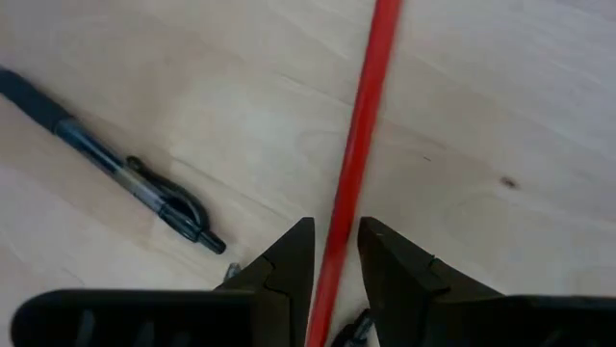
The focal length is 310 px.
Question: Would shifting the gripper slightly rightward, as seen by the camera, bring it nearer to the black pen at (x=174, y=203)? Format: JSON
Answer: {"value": "no"}

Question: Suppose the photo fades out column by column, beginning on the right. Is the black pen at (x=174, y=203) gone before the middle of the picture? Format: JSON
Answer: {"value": "no"}

